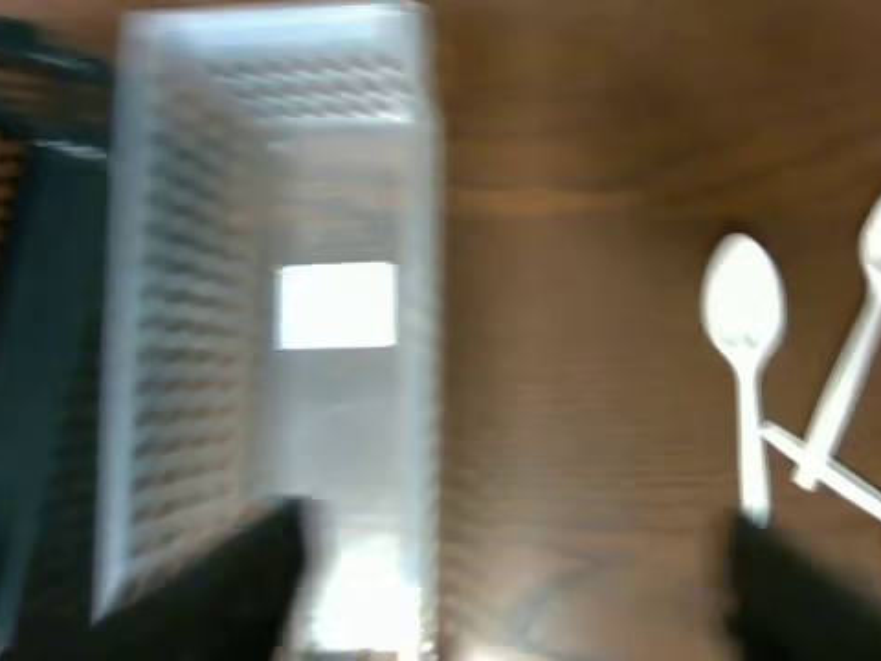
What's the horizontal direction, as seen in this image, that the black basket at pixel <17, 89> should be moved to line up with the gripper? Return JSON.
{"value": "right"}
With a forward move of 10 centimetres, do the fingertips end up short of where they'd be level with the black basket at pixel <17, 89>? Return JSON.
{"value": true}
